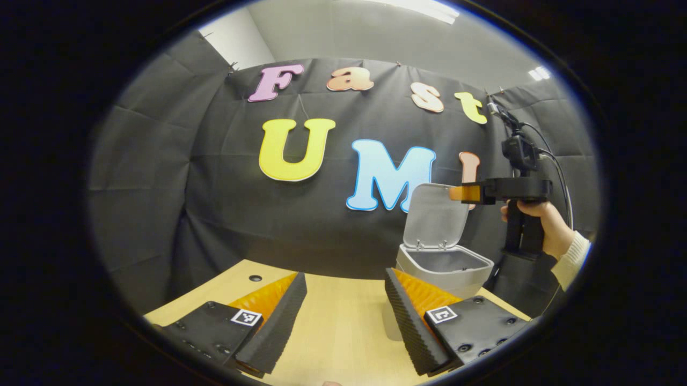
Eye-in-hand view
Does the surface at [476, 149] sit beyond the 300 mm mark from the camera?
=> yes
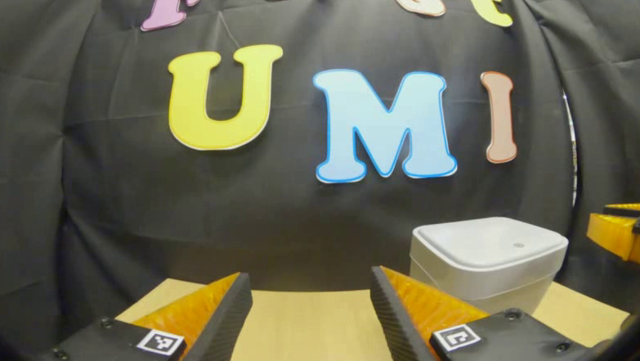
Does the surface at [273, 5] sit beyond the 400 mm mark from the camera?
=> yes
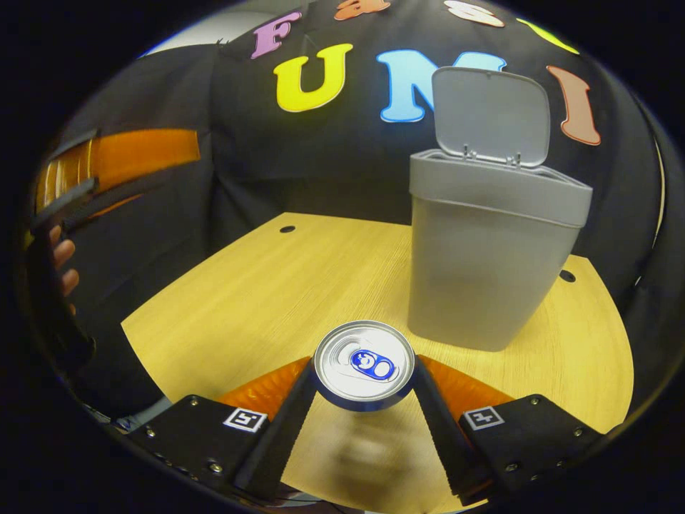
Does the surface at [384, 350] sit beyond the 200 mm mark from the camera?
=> no
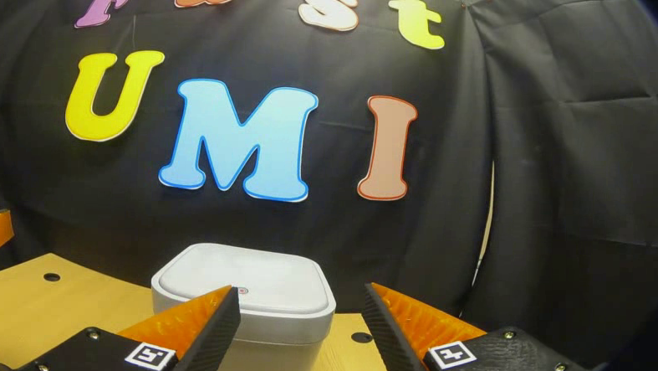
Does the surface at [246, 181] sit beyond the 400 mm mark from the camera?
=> yes
